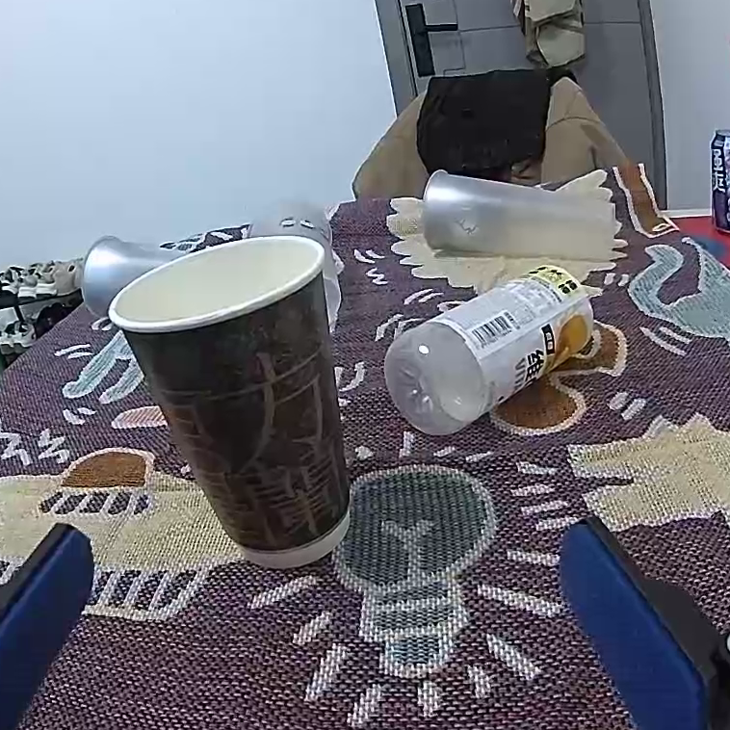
(1) To set a block down between the large bottle at pixel (466,360) and the dark patterned cup at pixel (225,330) in the image, which side of the large bottle at pixel (466,360) should it go on, right or left?
Solution: left
(2) As a shutter curtain closes across the frame starting from the right, which is hidden last, the frosted cup at pixel (466,217) or the dark patterned cup at pixel (225,330)?
Solution: the dark patterned cup
(3) If two balls were rolled at equal speed straight from the camera, one to the dark patterned cup at pixel (225,330) and one to the frosted cup at pixel (466,217), which object would be hit later, the frosted cup at pixel (466,217) or the dark patterned cup at pixel (225,330)?
Solution: the frosted cup
(4) If both were the same real size, which would look bigger in the photo: the frosted cup at pixel (466,217) or the large bottle at pixel (466,360)?
Solution: the large bottle
